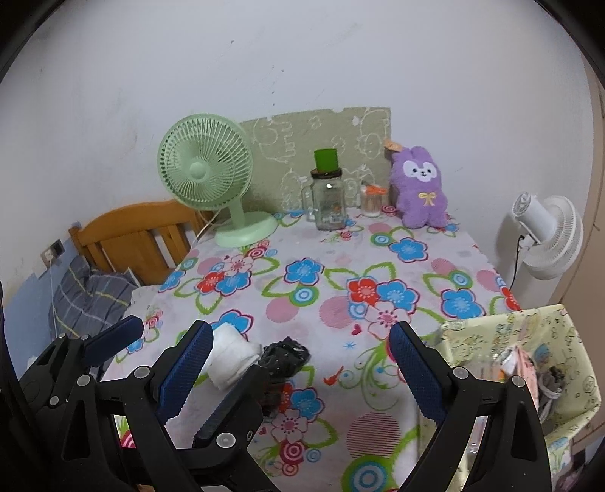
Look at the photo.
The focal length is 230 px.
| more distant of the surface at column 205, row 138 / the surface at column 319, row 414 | the surface at column 205, row 138 |
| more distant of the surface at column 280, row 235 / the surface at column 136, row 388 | the surface at column 280, row 235 |
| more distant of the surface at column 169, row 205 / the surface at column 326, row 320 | the surface at column 169, row 205 |
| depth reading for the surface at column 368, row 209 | 582 mm |
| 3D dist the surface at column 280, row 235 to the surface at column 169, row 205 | 415 mm |
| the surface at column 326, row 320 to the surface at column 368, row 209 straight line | 359 mm |
